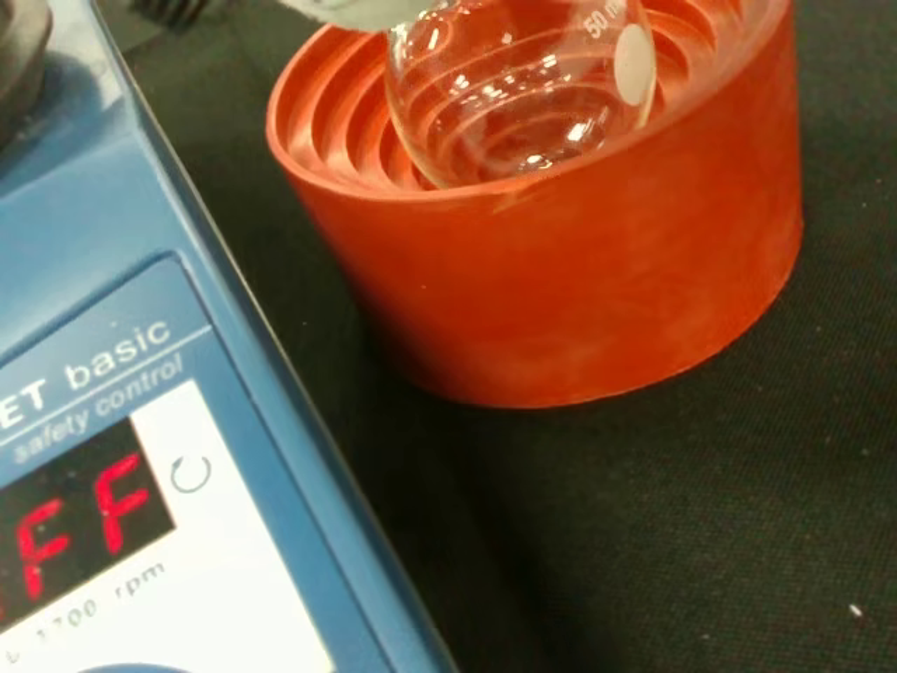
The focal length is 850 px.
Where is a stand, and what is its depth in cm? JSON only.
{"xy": [561, 239], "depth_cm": 12.5}
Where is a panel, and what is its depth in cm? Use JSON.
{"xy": [84, 520], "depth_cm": 9.7}
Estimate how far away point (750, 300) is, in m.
0.149
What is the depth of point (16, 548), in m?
0.097
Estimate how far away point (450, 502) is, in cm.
14.5
